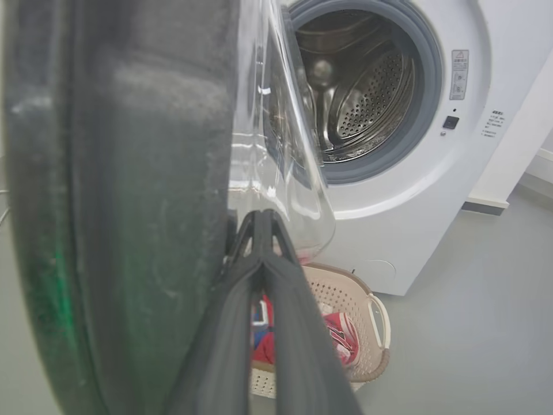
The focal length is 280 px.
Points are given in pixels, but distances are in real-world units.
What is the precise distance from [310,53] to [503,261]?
3.228 feet

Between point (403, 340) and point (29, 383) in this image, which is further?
point (403, 340)

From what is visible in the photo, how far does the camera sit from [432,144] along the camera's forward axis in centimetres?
53.6

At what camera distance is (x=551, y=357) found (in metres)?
0.691

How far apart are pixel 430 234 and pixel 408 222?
65 millimetres

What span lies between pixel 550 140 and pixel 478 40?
5.345 feet

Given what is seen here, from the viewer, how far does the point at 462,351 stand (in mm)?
675

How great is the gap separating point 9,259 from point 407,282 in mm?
1000

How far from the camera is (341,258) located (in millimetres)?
687

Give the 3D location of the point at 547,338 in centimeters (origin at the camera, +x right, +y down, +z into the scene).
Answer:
(73.5, 35.7, 74.1)

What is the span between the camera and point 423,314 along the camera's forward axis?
0.753 metres

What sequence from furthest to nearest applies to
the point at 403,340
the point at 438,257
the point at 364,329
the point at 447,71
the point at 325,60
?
the point at 438,257, the point at 325,60, the point at 403,340, the point at 364,329, the point at 447,71

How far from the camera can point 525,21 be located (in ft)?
1.313

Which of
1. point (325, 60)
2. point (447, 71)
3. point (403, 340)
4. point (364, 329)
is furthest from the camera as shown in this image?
point (325, 60)

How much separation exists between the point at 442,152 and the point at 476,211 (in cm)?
95.9

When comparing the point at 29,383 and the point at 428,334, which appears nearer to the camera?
the point at 29,383

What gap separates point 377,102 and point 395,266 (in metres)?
0.501

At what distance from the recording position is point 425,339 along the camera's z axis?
0.690 meters

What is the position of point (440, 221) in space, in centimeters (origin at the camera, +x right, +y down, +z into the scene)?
(35.4, 3.1, 61.1)

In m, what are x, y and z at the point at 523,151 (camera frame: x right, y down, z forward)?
(1.014, -0.231, 1.127)

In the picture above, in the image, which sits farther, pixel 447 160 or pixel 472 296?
pixel 472 296

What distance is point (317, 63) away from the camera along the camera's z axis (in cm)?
81.3

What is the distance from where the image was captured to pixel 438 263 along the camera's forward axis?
939 millimetres
